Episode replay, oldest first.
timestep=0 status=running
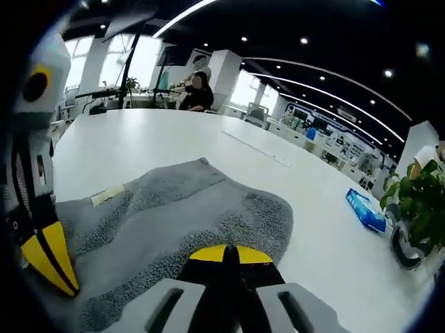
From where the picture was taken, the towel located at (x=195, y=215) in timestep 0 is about 0.128m away.
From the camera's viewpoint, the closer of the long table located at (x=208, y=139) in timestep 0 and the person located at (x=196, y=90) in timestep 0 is the long table.
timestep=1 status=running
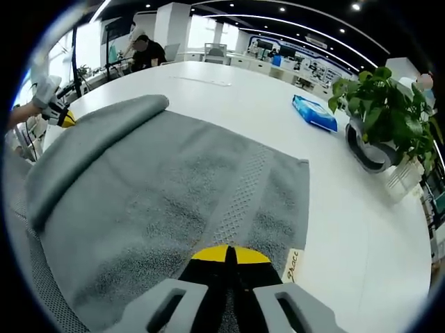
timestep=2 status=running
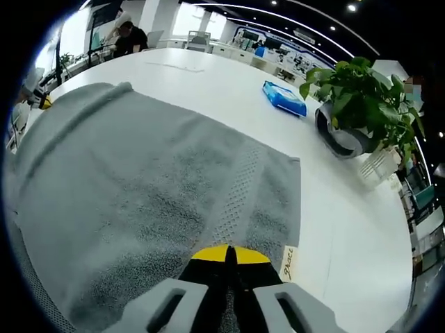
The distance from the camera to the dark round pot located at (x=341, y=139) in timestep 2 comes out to 0.283m.
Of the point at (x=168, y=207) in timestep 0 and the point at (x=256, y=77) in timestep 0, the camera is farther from the point at (x=256, y=77) in timestep 0.
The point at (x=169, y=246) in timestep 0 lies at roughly 0.095m from the camera.
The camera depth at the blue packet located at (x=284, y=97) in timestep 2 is 0.332m.
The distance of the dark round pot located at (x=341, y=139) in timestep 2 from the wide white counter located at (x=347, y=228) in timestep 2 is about 0.235m.
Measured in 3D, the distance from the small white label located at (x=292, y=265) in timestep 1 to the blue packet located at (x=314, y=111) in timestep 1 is 0.373m.
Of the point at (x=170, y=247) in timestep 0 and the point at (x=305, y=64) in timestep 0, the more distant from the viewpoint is the point at (x=305, y=64) in timestep 0.
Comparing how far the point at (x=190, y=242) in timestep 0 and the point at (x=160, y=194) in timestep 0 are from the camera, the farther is the point at (x=160, y=194) in timestep 0.
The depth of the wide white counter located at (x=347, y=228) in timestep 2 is 0.167m.
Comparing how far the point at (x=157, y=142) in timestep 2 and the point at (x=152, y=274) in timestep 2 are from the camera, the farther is the point at (x=157, y=142) in timestep 2.
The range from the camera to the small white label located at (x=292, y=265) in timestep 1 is 0.110m.
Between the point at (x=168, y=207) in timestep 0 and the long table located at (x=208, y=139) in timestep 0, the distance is 0.318m.
